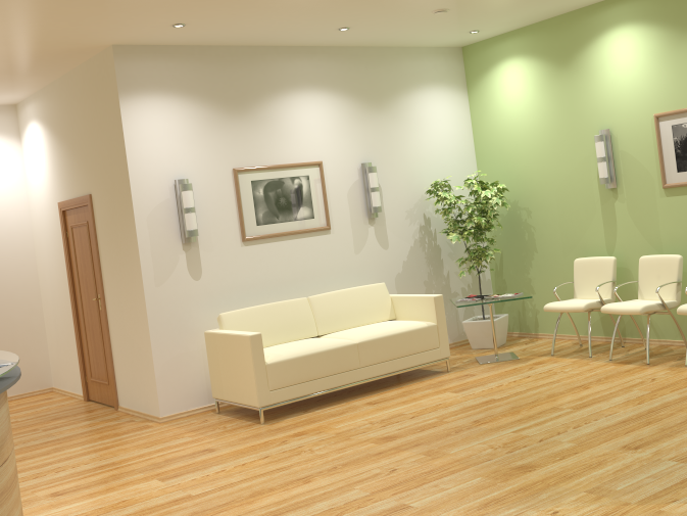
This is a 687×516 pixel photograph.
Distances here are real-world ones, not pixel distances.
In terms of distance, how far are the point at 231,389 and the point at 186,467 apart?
1.43 m

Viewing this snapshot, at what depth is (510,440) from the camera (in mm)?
5991

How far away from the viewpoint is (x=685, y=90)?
7901 mm

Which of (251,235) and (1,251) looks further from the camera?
(1,251)

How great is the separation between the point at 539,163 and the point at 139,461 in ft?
16.7

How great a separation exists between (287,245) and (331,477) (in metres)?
3.53

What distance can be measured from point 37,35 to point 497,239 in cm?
532

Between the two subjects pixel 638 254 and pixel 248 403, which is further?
pixel 638 254

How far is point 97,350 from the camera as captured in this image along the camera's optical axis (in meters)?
9.40

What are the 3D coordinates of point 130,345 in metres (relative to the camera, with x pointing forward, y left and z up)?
(8.58, 1.97, -0.81)

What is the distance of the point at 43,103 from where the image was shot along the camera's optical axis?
32.2 ft

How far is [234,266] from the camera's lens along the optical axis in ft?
28.2

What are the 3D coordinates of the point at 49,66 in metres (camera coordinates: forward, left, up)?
(8.69, 2.77, 1.81)

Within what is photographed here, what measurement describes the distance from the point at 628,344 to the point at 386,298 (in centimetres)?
242

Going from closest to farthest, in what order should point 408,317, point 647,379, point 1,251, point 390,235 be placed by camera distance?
point 647,379 < point 408,317 < point 390,235 < point 1,251

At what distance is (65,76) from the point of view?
912cm

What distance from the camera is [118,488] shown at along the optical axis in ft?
20.4

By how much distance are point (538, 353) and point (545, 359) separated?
0.37m

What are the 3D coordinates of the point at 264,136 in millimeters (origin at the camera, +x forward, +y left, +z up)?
(8819, 761, 1182)

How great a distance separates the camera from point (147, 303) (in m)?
8.13

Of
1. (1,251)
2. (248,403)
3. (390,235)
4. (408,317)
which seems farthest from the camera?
(1,251)

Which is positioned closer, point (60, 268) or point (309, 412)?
point (309, 412)

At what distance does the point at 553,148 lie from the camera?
30.5 ft
